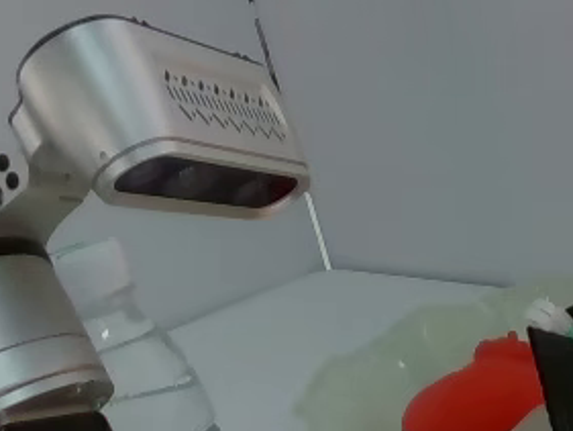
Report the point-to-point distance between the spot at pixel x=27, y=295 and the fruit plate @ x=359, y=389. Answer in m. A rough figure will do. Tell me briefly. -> Around 0.31 m, point to point.
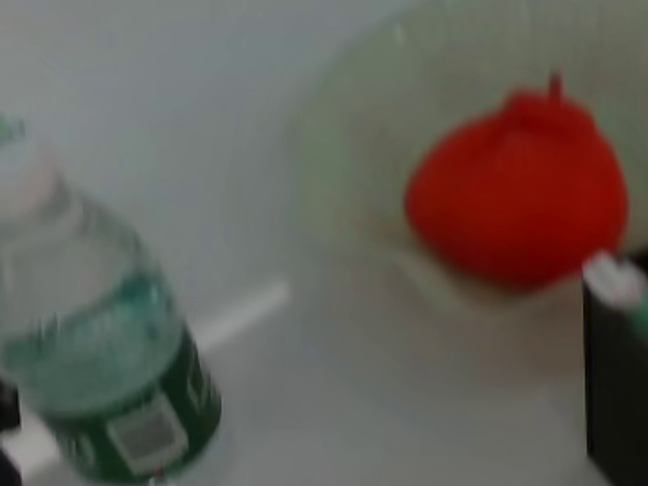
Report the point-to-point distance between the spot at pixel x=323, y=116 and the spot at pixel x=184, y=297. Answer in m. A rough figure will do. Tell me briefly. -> Around 0.10 m, point to point.
